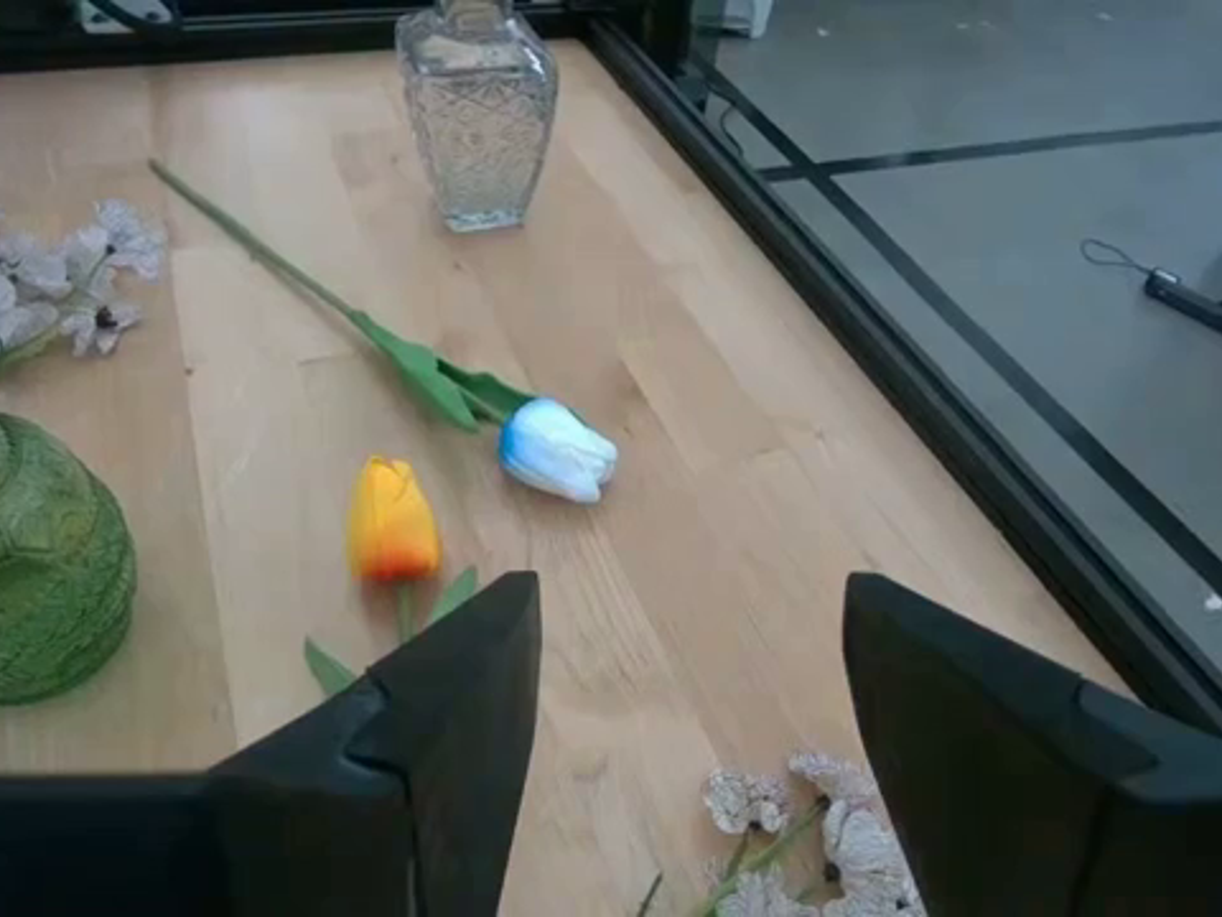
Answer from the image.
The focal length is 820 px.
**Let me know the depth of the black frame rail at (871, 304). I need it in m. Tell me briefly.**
The distance between the lens and the black frame rail at (871, 304) is 0.406 meters.

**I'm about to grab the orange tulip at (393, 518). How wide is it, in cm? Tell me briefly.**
In reality, the orange tulip at (393, 518) is 2.8 centimeters wide.

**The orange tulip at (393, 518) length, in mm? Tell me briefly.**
The overall length of the orange tulip at (393, 518) works out to 42 millimeters.

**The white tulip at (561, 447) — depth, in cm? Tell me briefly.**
The z-distance from the camera to the white tulip at (561, 447) is 31.6 centimeters.

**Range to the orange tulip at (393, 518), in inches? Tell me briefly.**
The camera is separated from the orange tulip at (393, 518) by 10.8 inches.

